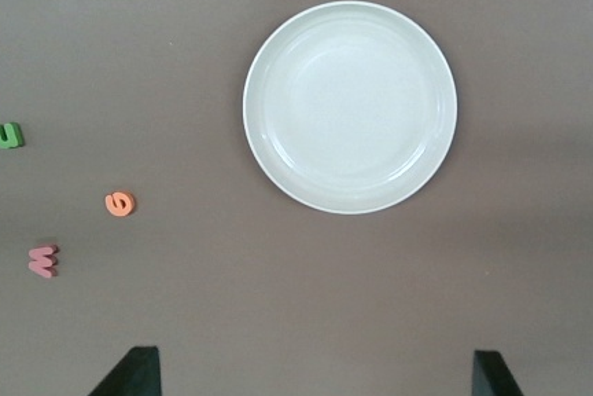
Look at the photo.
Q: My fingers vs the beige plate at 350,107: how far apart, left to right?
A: right 0.3 in
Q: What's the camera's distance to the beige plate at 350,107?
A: about 20.2 in
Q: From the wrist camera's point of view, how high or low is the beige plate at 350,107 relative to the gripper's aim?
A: up 3.0 in
